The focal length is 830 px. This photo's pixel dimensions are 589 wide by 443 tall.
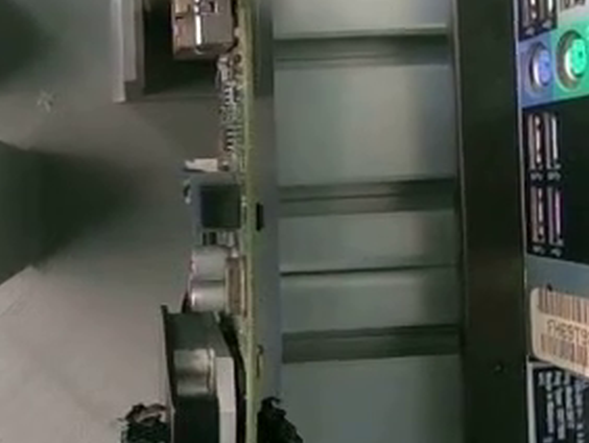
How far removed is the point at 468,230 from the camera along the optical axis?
8.60 inches

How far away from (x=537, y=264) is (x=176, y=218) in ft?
0.297

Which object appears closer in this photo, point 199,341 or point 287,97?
point 199,341

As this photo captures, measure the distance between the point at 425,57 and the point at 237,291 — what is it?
10.7 cm

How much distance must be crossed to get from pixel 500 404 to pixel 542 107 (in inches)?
3.00

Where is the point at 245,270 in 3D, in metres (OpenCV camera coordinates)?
(-0.009, 0.009, 0.146)

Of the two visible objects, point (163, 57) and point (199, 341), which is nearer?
point (199, 341)

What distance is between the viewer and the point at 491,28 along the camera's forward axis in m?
0.215

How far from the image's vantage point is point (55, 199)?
20.9 cm

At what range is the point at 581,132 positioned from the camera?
7.49 inches

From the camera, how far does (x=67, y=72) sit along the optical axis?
0.209 m

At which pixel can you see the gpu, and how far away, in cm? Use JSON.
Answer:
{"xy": [228, 293], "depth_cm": 15.2}

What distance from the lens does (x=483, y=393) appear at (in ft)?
0.729

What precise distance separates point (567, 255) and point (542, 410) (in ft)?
0.151

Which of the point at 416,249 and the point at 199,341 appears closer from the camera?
the point at 199,341

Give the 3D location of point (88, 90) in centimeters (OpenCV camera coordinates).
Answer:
(-5.4, -3.4, 21.0)

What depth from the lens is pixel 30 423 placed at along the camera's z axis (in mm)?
209

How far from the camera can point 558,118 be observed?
19.9cm
